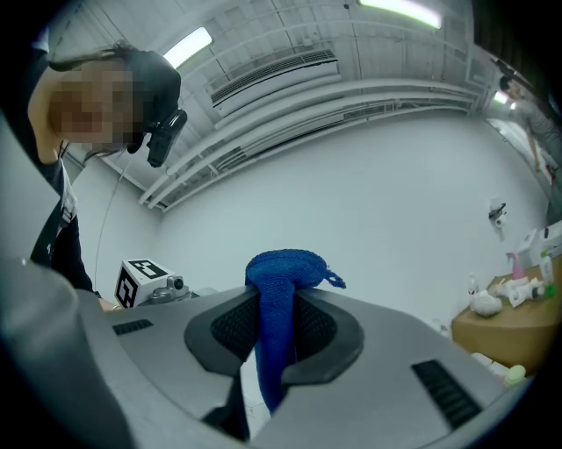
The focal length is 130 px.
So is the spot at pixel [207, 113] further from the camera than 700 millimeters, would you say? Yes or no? Yes.
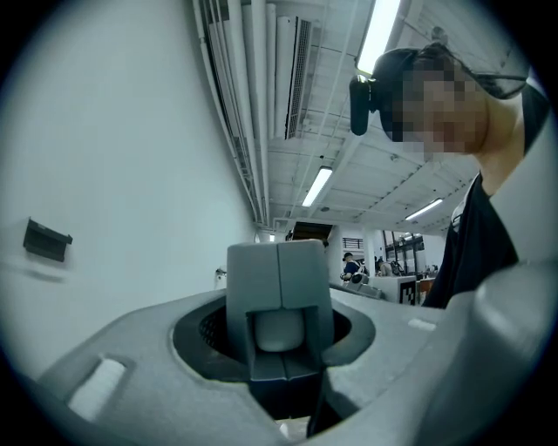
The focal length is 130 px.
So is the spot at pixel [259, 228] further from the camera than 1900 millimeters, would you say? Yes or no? Yes.
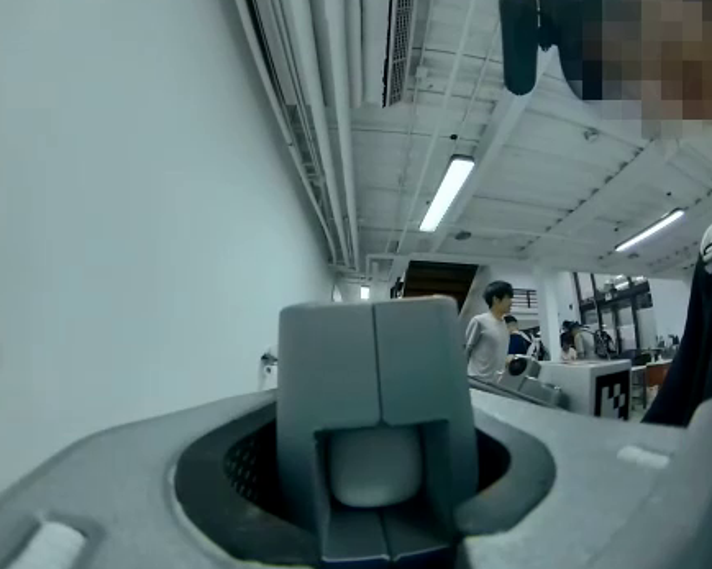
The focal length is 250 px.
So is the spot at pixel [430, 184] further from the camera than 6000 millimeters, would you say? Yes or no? No.
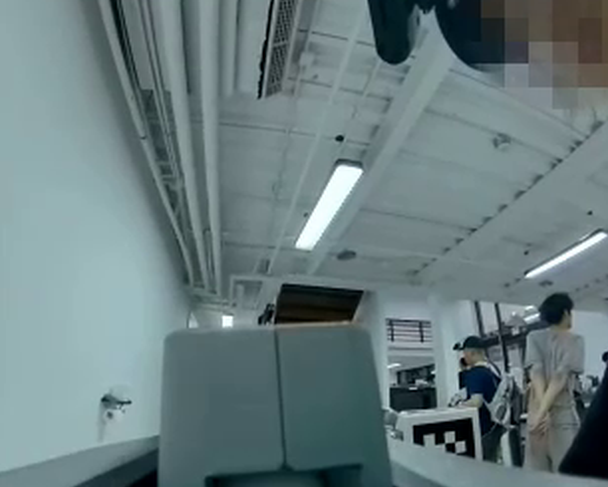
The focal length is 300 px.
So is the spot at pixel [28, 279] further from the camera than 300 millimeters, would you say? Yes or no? Yes.
